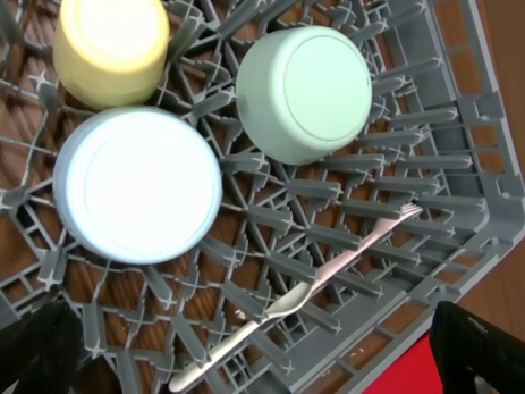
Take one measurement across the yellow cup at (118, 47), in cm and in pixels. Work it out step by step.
Physical size ≈ 6.7 cm
Edges: (53, 47), (167, 47)
Apparent size = 167 - 53 = 114 px
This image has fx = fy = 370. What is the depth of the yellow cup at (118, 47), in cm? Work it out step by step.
Depth = focal length · physical size / apparent size = 370 · 6.7 / 114 = 21.7 cm
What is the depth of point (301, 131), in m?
0.28
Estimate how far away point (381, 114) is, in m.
0.40
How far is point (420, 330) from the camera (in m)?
0.34
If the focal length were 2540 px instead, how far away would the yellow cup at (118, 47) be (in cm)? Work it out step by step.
Depth = focal length · physical size / apparent size = 2540 · 6.7 / 114 = 149.3 cm
